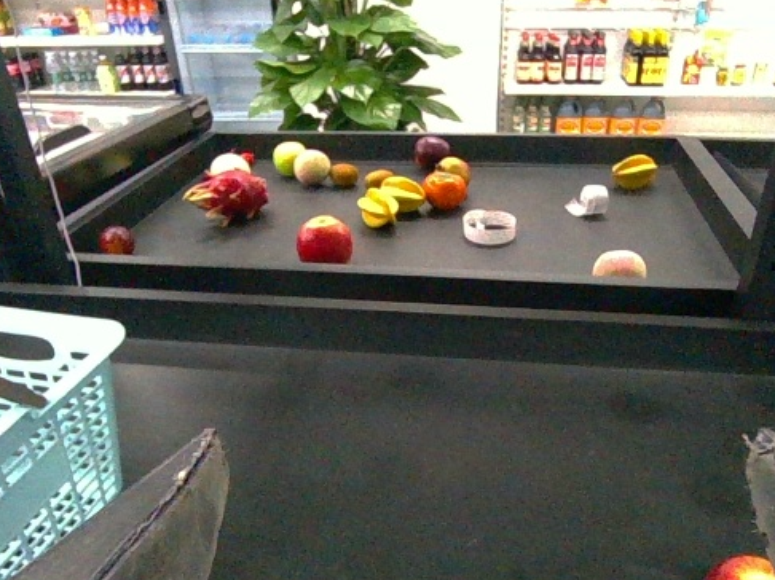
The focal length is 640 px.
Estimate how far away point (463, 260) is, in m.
1.082
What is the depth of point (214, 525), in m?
0.092
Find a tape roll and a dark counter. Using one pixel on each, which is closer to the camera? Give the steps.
Tape roll: pixel (488, 225), depth ≈ 116.6 cm
Dark counter: pixel (453, 470), depth ≈ 67.1 cm
Depths: 67.1 < 116.6
Closer to the camera: dark counter
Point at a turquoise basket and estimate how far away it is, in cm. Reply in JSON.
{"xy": [11, 440], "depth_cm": 44.8}
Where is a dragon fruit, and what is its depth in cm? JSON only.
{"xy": [232, 198], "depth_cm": 119.7}
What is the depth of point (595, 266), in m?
0.995
